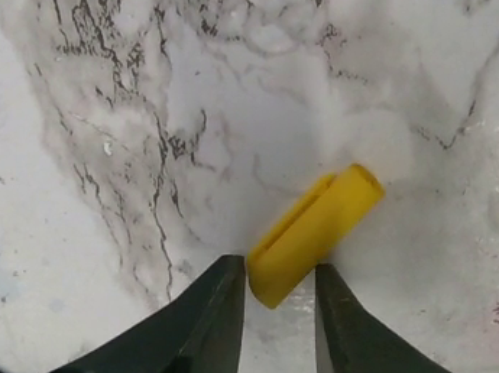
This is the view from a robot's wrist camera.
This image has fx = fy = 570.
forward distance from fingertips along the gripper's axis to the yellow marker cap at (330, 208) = 8 mm
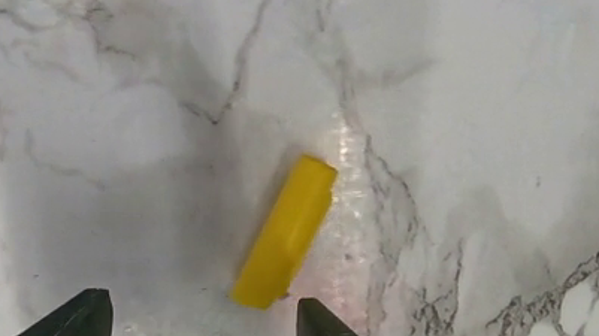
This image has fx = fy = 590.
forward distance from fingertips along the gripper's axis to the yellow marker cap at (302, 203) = 21 mm
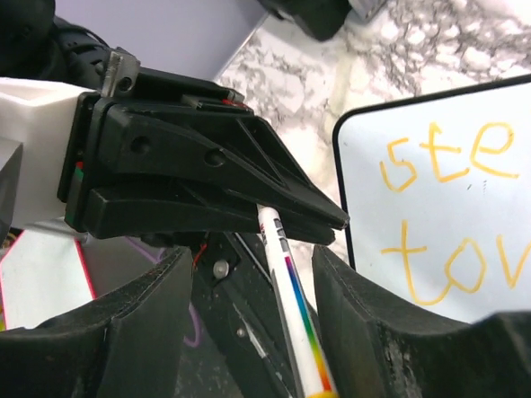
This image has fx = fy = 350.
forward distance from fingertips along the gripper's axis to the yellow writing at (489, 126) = 124 mm
